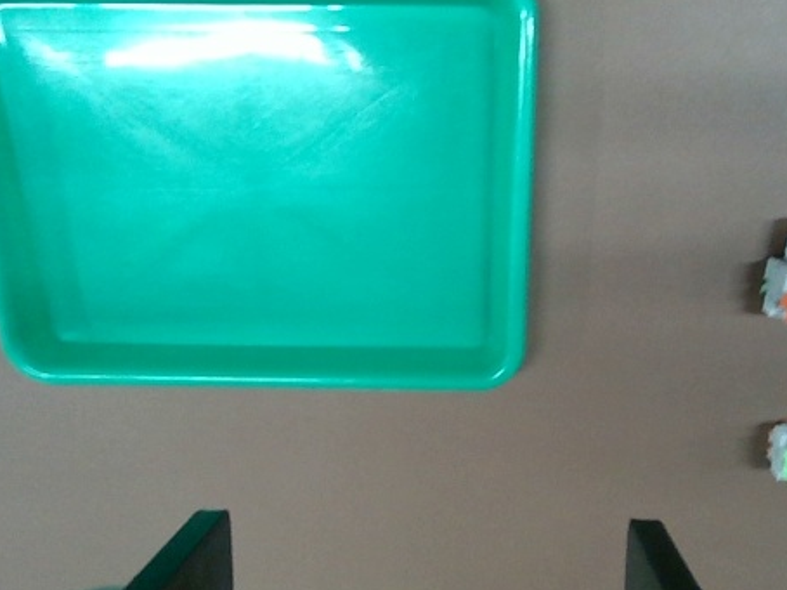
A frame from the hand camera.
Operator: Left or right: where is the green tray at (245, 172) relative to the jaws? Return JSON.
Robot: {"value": "left"}
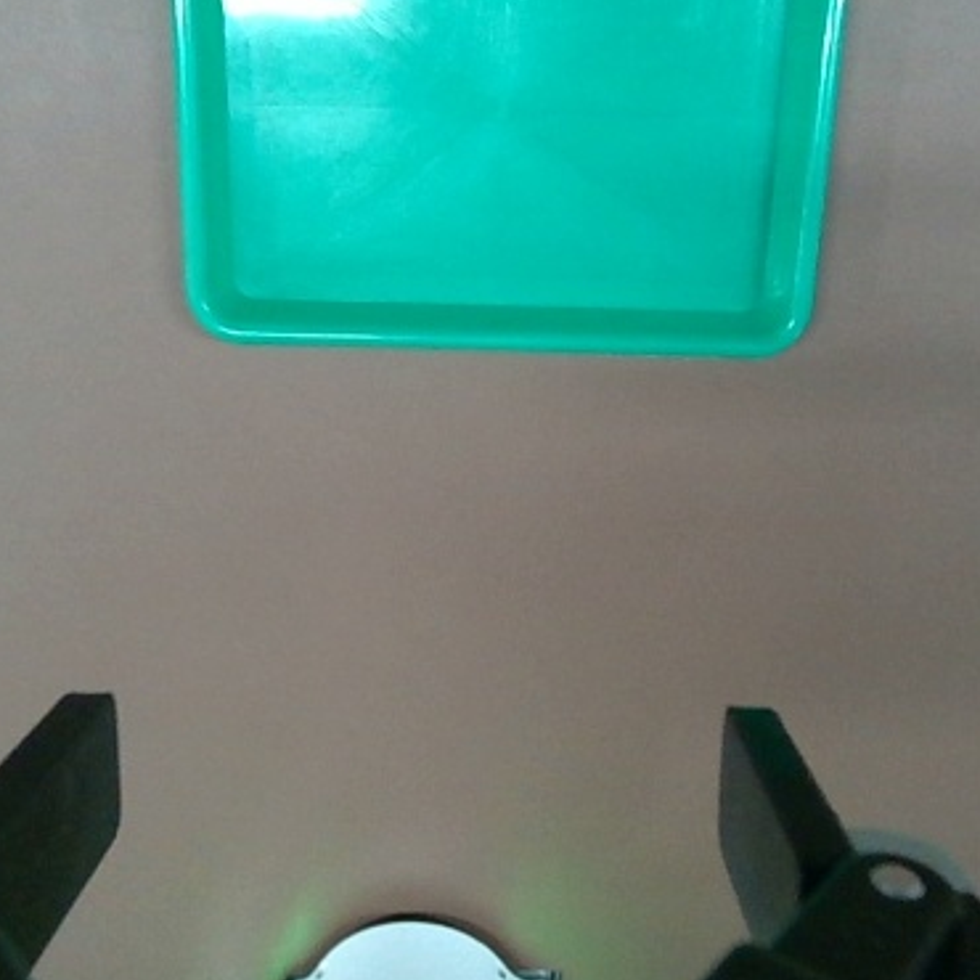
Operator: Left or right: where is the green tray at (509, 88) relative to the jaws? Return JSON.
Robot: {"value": "right"}
